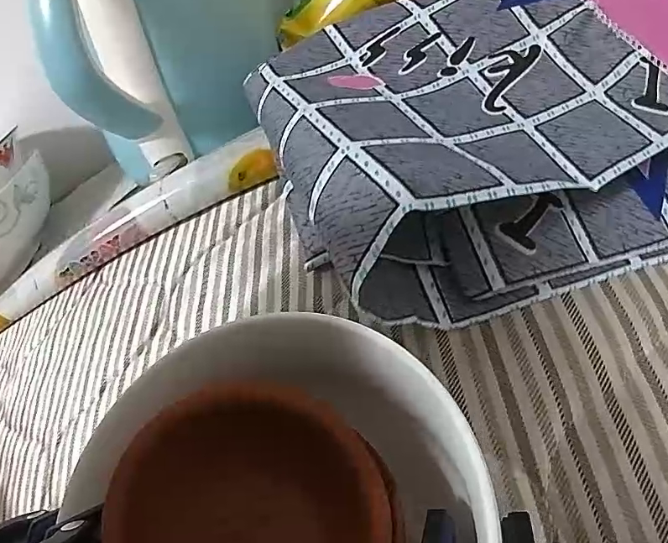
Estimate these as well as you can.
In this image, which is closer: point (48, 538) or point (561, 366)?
Point (48, 538)
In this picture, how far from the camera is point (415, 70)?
231 millimeters
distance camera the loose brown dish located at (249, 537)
112 millimeters
